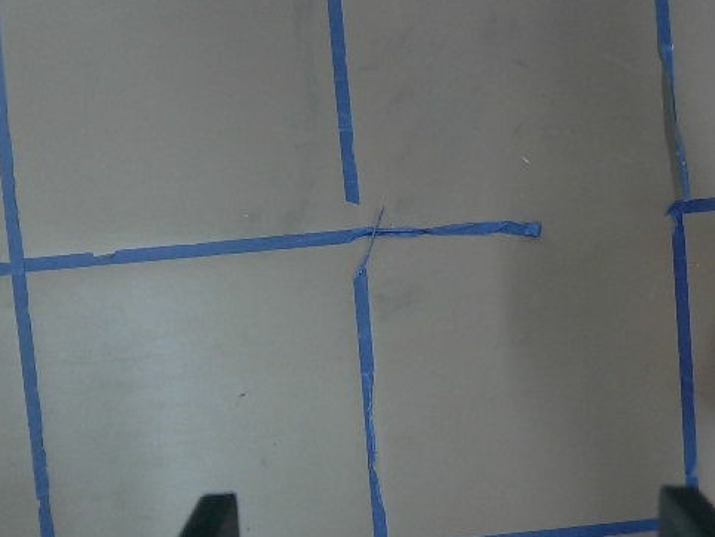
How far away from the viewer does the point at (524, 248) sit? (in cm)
I'd say 50.2 centimetres.
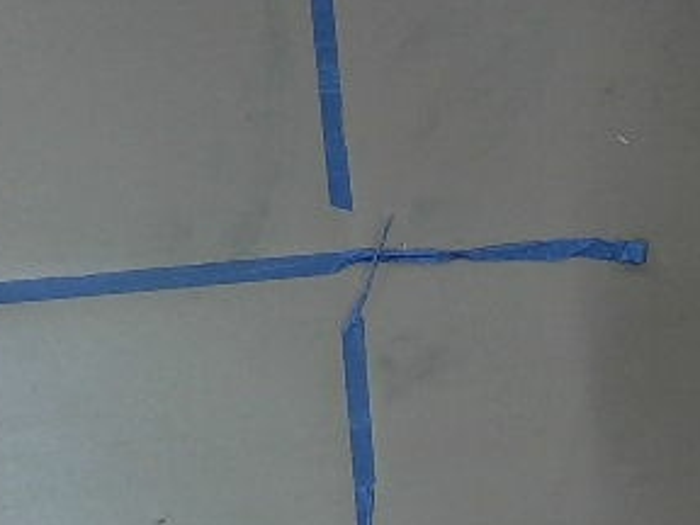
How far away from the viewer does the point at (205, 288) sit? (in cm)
I'd say 50.8 centimetres.
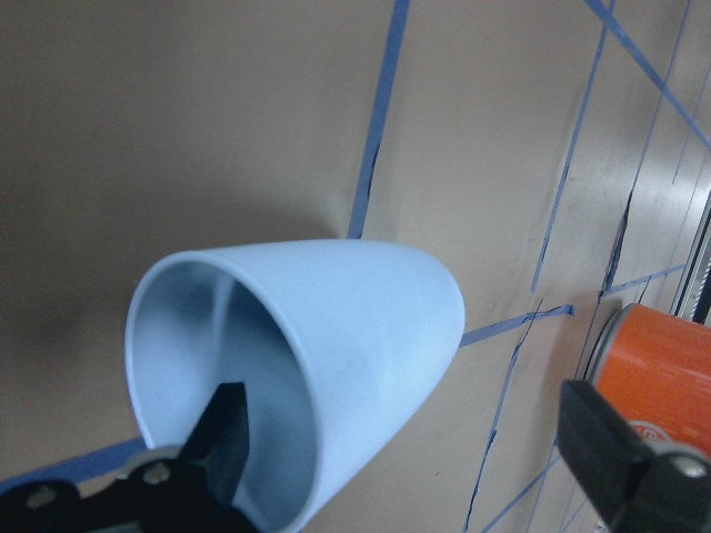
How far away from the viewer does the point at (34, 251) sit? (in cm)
I'd say 13.5 centimetres.
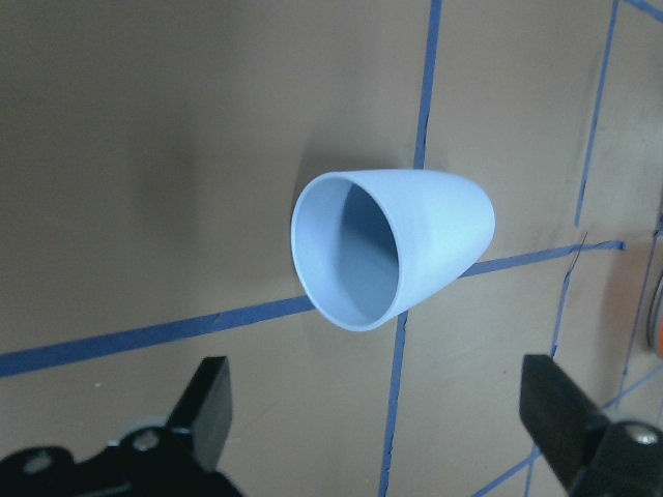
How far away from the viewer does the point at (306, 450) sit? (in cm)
I'd say 31.3 centimetres.
